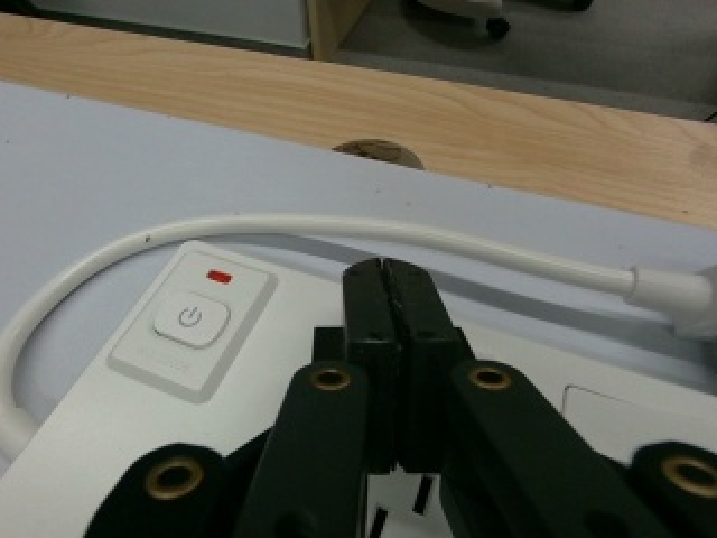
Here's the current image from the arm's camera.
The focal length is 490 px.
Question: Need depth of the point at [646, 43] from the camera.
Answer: 1494 mm

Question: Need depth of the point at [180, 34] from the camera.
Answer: 1445 mm

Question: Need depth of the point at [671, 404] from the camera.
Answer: 106 mm

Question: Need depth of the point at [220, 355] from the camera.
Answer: 113 mm

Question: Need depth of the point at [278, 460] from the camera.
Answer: 55 mm

